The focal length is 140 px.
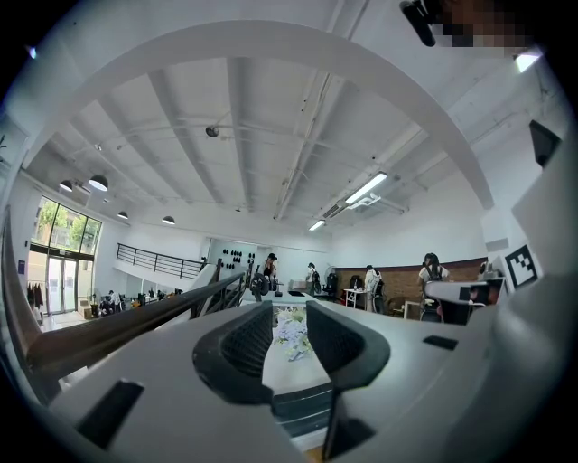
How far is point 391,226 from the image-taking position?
3492 mm

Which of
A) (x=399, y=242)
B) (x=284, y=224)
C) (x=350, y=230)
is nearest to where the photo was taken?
(x=399, y=242)

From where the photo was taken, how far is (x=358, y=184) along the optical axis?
312.5 centimetres

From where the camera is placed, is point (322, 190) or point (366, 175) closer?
point (366, 175)

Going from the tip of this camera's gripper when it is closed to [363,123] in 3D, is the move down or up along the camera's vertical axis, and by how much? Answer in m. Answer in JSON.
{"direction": "up", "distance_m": 1.965}

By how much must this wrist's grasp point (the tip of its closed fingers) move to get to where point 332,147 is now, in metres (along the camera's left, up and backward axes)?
(-0.721, 1.458, -1.852)

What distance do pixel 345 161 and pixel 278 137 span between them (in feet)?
5.13

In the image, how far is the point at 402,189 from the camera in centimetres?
284.8

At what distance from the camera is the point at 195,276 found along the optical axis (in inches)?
221.28

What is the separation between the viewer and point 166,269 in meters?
5.20

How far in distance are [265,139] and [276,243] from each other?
4.68 meters

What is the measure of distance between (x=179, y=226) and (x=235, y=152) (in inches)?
203.18

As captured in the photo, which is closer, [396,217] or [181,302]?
[181,302]

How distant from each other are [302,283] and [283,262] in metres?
1.33

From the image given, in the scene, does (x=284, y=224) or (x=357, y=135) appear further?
(x=284, y=224)

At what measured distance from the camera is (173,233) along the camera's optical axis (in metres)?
5.45

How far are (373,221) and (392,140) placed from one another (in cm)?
285.7

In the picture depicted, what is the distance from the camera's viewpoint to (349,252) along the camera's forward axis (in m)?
5.40

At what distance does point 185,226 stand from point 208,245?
1451mm

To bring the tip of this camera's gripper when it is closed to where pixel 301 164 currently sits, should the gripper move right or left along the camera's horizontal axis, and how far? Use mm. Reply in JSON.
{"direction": "right", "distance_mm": 289}

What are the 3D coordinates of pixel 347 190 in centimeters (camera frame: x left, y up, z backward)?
(-165.1, 121.3, -355.1)

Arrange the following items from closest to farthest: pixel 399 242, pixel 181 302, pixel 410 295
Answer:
pixel 181 302, pixel 410 295, pixel 399 242

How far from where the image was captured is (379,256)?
12.514ft

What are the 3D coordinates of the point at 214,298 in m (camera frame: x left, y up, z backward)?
(2.971, -2.633, -4.830)

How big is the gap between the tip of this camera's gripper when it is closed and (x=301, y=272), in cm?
669.5

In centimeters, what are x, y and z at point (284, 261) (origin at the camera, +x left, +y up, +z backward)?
(19.8, -135.2, -647.6)

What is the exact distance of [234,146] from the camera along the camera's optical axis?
102.25 inches
